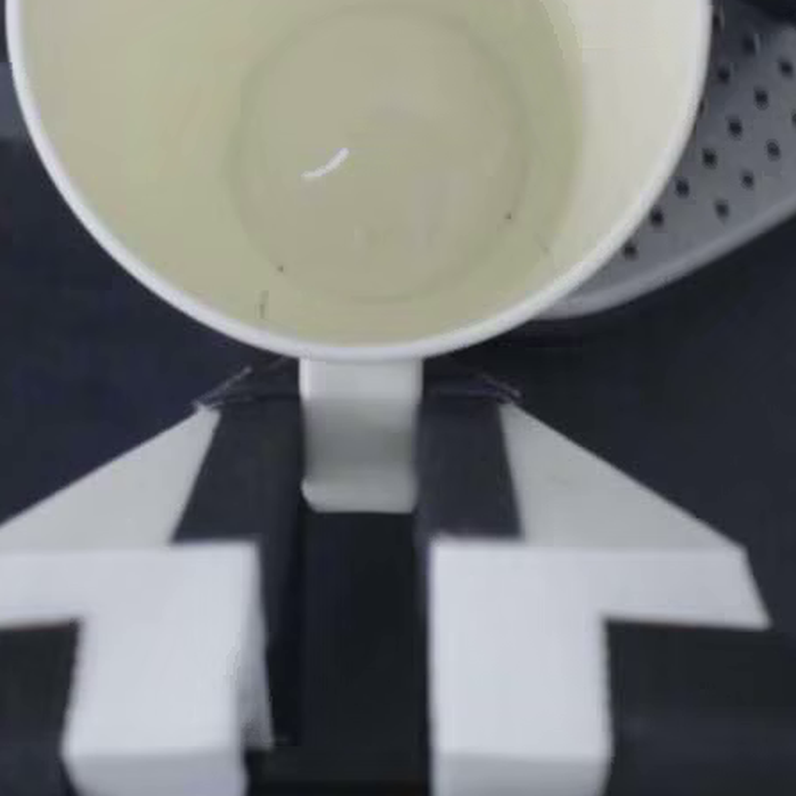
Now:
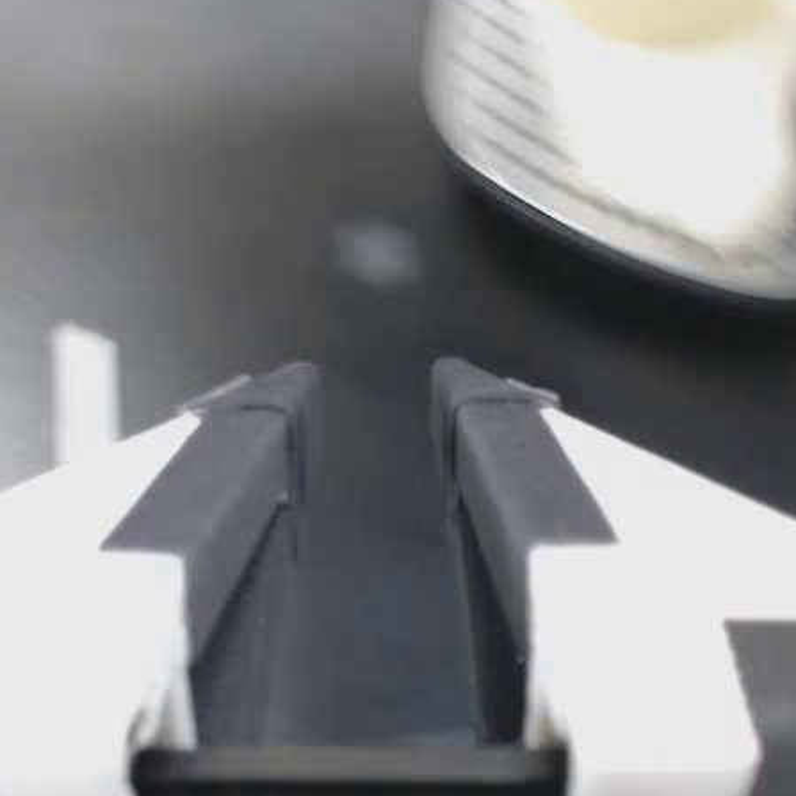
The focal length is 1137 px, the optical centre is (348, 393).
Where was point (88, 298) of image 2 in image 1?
out of view
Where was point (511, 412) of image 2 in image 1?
on the gripper
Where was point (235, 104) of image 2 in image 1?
out of view
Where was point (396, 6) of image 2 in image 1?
out of view
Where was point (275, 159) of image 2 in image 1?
out of view
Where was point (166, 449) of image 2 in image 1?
on the gripper
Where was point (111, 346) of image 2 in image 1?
out of view
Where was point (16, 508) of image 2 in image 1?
on the gripper
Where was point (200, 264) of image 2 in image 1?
out of view
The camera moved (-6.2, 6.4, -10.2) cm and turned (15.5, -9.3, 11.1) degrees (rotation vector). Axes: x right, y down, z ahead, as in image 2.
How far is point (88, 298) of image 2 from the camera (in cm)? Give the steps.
Same point in image 1: out of view, so can't triangulate
Estimated depth ≈ 41.5 cm
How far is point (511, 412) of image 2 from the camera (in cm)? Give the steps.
Same point in image 1: it moves with the camera, so can't triangulate
Estimated depth ≈ 9.9 cm
